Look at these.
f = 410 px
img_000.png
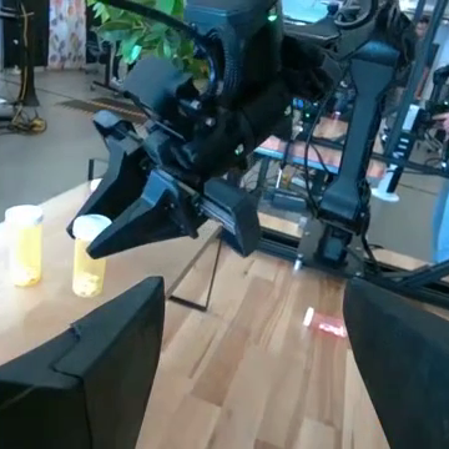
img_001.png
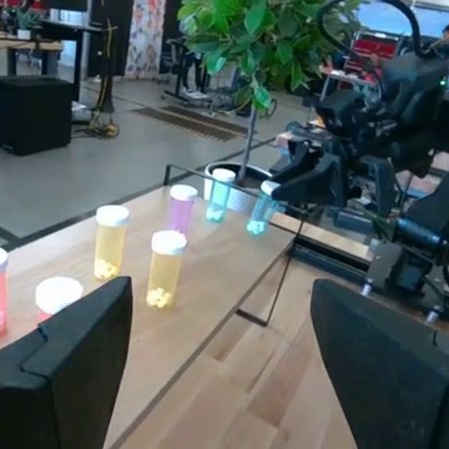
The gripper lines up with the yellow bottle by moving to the left.
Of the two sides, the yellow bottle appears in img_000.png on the left.
